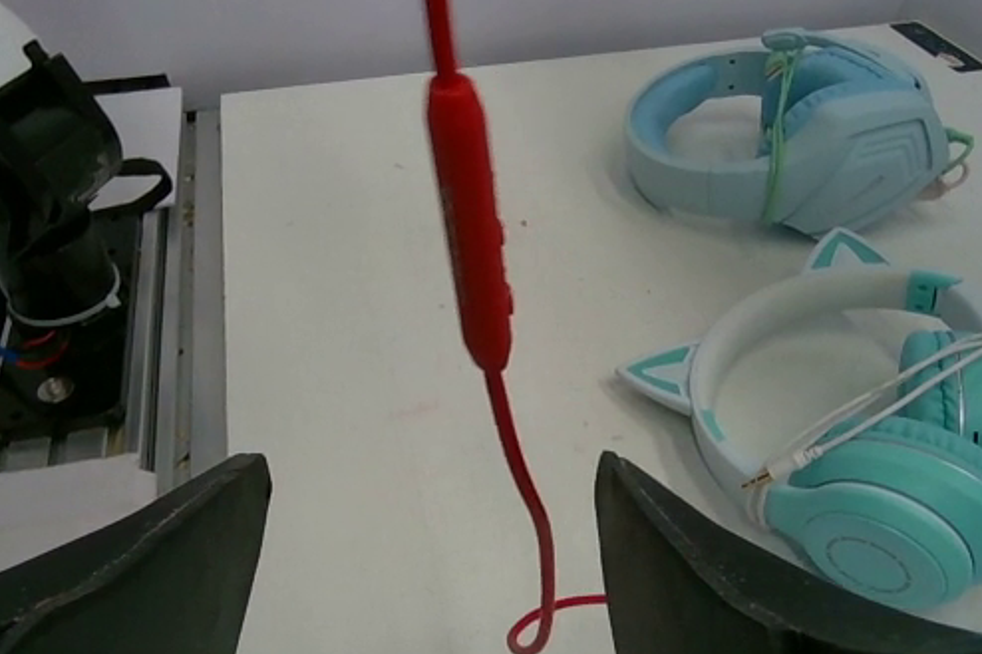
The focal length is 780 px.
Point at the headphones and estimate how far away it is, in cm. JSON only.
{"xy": [855, 138], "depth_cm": 46.7}
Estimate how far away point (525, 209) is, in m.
0.56
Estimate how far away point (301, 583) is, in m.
0.36
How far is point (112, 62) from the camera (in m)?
0.68
